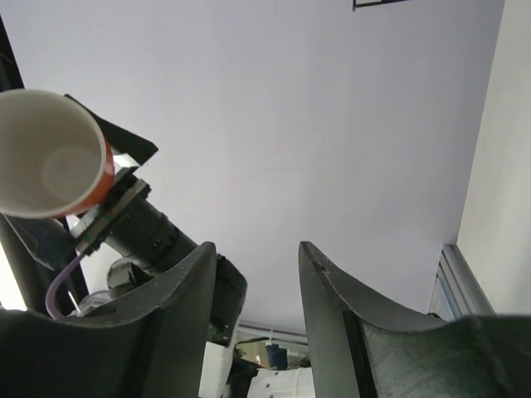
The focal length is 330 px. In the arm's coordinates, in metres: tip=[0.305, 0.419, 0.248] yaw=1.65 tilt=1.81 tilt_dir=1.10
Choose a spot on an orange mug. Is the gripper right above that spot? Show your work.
Orange mug: pixel (49, 152)
Where the gripper would land: right of the image
Gap right in the image ≈ 0.077 m (measured parallel to the ground, though from here the point appears left of the landing spot)
Gap up in the image ≈ -0.017 m
Image right, in the arm's axes = (cos(yaw), sin(yaw)) = (cos(1.65), sin(1.65)) = (-0.079, 0.997)
Image up, in the arm's axes = (-sin(yaw), cos(yaw)) = (-0.997, -0.079)
Move = gap right × image right + gap up × image up = 0.077 × (-0.079, 0.997) + (-0.017) × (-0.997, -0.079) = (0.011, 0.078) m
Target = tip + move = (0.305, 0.419) + (0.011, 0.078) = (0.316, 0.497) m
Length of the move = √(0.011² + 0.078²) = 0.079 m
Lined up (within 0.02 m)? 0.079 ≥ 0.02, so no
